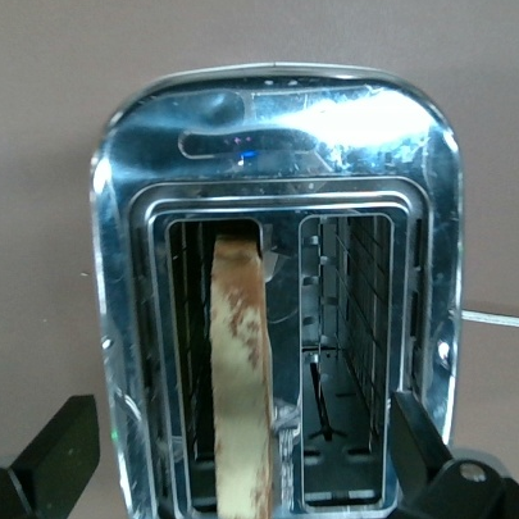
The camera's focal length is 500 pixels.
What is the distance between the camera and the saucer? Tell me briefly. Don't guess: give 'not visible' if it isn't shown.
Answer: not visible
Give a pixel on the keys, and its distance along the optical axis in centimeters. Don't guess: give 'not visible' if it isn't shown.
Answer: not visible
Forward gap along the approach axis between gripper tips and the toast? Use a full sentence. Don't guess: give 'not visible' if it isn't shown.
Answer: Only counting the approach direction, the toast is forward of the fingertip plane by 1.1 cm.
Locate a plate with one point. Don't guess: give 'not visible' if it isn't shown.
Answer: not visible
